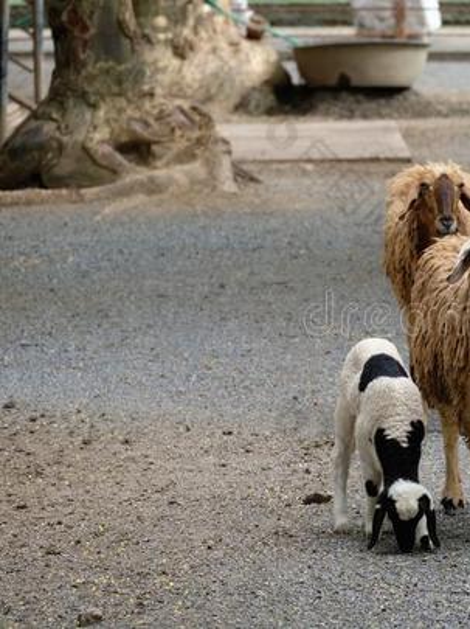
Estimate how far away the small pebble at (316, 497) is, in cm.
1371.9
